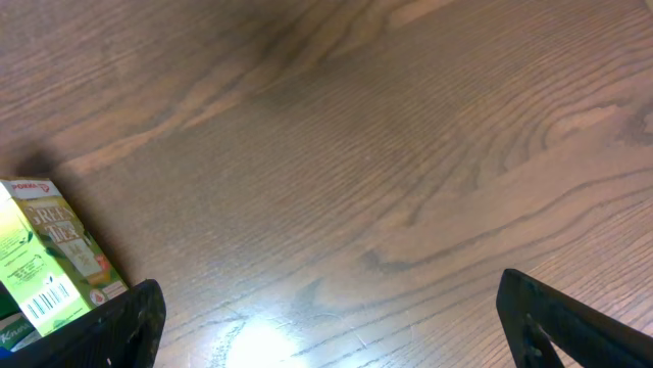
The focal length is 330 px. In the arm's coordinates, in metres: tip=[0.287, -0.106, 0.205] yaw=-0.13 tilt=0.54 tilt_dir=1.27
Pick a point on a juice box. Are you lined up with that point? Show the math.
Juice box: pixel (59, 277)
Where the gripper would land: (301, 243)
Gap right in the picture ≈ -0.175 m
Gap up in the picture ≈ -0.020 m
Picture right, in the arm's axes = (cos(yaw), sin(yaw)) = (cos(-0.13), sin(-0.13)) = (0.992, -0.130)
Picture up, in the arm's axes = (-sin(yaw), cos(yaw)) = (0.130, 0.992)
Move = gap right × picture right + gap up × picture up = -0.175 × (0.992, -0.130) + (-0.020) × (0.130, 0.992) = (-0.176, 0.003) m
Target = tip + move = (0.287, -0.106) + (-0.176, 0.003) = (0.111, -0.103) m
Distance to move = √((-0.176)² + 0.003²) = 0.176 m
Lined up (within 0.02 m)? 0.176 ≥ 0.02, so no
